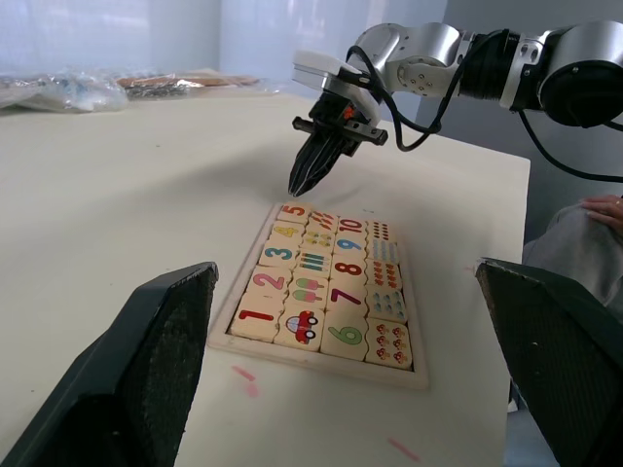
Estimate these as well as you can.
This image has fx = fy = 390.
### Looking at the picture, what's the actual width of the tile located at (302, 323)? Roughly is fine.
~1 inch

